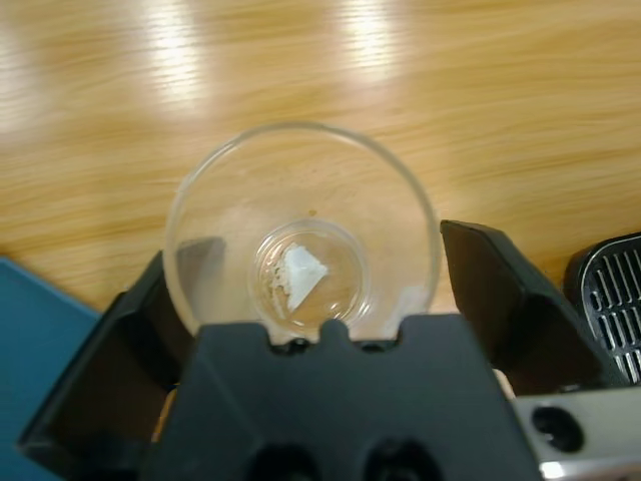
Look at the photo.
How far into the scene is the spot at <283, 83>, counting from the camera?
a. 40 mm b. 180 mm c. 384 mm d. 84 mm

b

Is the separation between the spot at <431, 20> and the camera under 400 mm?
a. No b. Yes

b

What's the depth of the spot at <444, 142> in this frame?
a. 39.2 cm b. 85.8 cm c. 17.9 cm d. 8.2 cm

c

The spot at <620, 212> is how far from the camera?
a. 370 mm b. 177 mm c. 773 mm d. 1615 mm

b

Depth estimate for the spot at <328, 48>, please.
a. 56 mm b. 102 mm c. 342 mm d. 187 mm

d

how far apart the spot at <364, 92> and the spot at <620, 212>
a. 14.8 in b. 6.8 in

b

